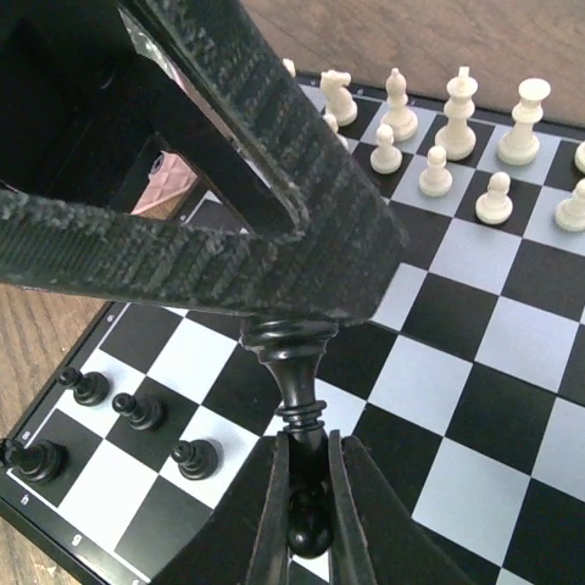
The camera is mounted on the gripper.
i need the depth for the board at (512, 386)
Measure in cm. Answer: The range from the camera to the board at (512, 386) is 18.1 centimetres.
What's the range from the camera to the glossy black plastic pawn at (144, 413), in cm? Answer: From the lens, the glossy black plastic pawn at (144, 413) is about 19.6 centimetres away.
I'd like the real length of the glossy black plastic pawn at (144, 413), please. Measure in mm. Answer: End to end, the glossy black plastic pawn at (144, 413) spans about 22 millimetres.
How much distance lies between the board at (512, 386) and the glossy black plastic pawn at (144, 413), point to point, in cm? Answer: The board at (512, 386) and the glossy black plastic pawn at (144, 413) are 14.7 centimetres apart.
